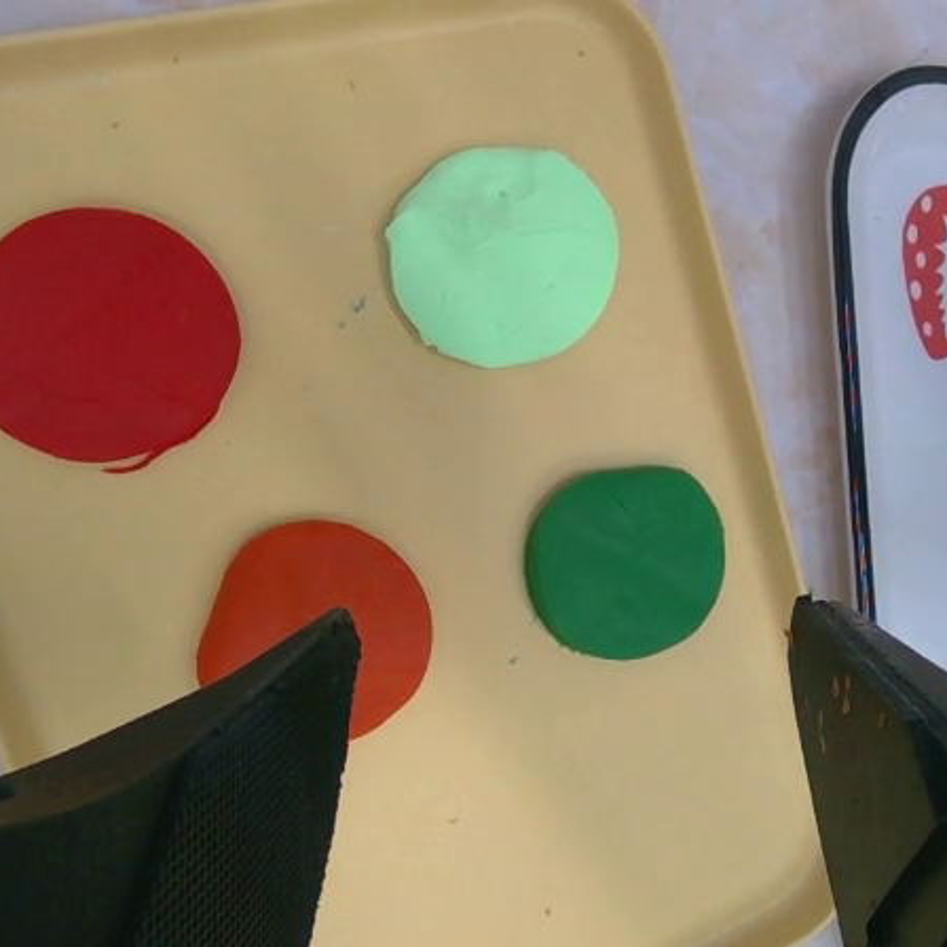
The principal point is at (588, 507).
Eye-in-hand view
position of the dough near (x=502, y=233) wrt camera, x right, y down, z forward, units cm? (-2.4, -7.7, 25.8)
